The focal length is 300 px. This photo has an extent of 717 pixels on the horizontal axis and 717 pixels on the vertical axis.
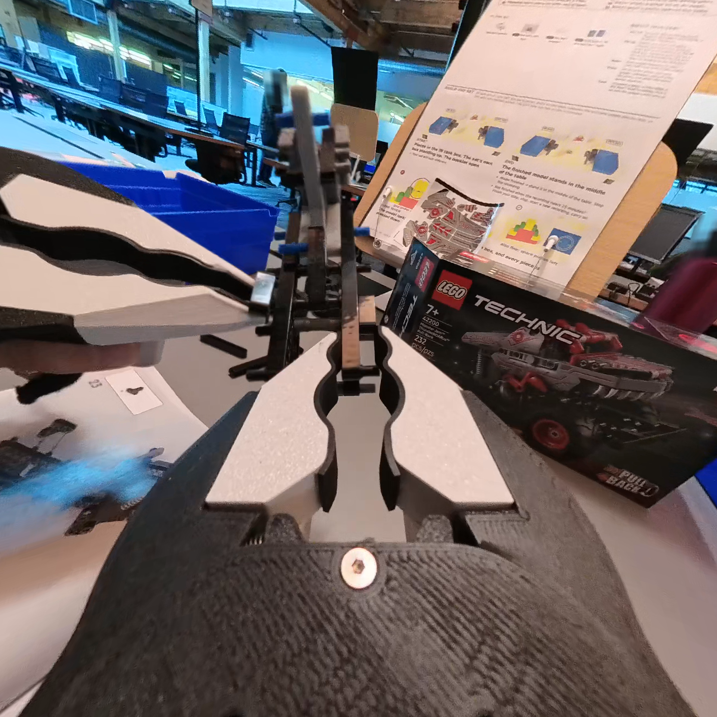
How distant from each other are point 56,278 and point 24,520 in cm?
14.2

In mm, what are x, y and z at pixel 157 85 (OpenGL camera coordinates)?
(-3068, 4167, -4589)

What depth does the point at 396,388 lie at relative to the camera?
97 mm

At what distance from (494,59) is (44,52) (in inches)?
276.27

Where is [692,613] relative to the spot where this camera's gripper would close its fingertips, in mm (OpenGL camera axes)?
(226, -187, -51)

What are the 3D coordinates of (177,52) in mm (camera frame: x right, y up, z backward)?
(-2984, 5064, -4971)

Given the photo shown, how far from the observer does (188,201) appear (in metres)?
0.529

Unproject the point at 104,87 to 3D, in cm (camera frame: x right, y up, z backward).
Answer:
(-352.7, 376.0, -417.5)

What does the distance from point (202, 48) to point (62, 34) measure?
1866mm

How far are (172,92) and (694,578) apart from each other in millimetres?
7168

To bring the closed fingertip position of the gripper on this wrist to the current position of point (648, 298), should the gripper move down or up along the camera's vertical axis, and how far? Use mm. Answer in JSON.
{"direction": "up", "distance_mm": 236}

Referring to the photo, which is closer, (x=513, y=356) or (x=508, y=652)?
(x=508, y=652)

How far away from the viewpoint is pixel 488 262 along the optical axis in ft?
1.026

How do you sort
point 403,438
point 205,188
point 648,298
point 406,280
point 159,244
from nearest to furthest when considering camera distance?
1. point 403,438
2. point 159,244
3. point 406,280
4. point 205,188
5. point 648,298

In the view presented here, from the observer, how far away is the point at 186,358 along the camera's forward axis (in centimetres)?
29.1

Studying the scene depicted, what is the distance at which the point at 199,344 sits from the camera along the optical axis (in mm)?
312

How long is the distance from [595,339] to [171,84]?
721.3 cm

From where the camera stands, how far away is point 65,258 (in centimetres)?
12.4

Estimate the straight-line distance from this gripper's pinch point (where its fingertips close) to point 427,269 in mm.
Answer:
182

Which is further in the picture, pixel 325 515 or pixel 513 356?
pixel 513 356

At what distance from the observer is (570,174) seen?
0.354 m

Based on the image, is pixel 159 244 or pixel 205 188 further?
pixel 205 188

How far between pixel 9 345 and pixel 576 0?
672mm

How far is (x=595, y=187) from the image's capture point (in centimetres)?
34.3

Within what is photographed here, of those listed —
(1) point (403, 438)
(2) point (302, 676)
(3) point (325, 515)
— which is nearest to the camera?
(2) point (302, 676)

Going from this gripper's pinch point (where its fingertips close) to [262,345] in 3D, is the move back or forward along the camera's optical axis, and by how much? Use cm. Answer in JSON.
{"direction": "forward", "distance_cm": 18.6}

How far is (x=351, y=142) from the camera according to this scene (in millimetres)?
1804
